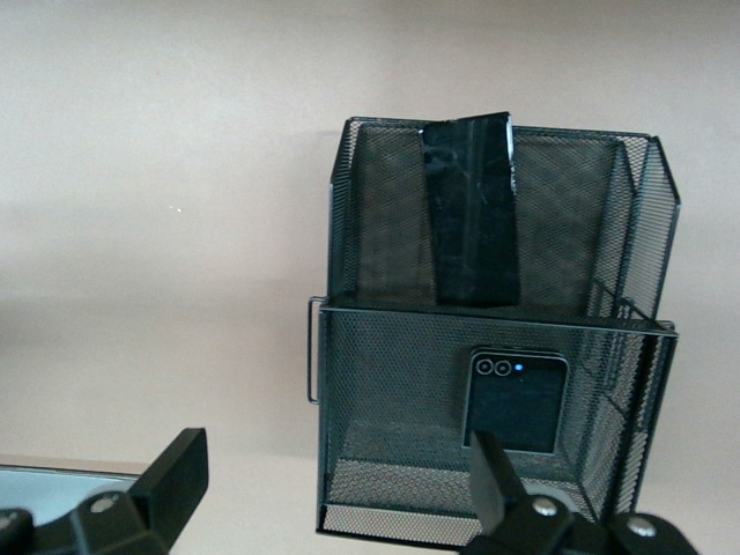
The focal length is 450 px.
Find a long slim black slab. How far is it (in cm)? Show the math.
Position in the image: (468, 207)
Edge pixels: (430, 213), (515, 209)
Apparent size = √((515 - 430)² + (213 - 209)²) = 85 px
Actual size ≈ 6.8 cm
Depth = focal length · actual size / apparent size = 450 · 6.8 / 85 = 36.0 cm
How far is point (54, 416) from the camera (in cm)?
54.7
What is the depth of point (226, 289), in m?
0.482
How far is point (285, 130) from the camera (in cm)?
43.5
